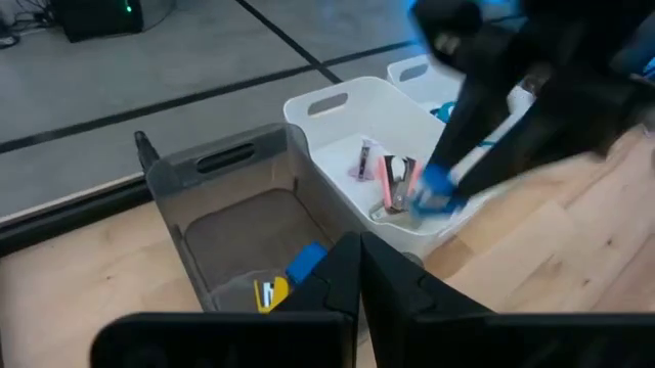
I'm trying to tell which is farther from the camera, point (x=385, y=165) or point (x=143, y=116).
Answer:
point (x=143, y=116)
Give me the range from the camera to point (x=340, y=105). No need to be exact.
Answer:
38 centimetres
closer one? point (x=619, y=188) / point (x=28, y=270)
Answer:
point (x=28, y=270)
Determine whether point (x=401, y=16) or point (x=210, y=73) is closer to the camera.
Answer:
point (x=210, y=73)
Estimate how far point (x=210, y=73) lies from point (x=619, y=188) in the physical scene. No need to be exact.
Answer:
205 centimetres
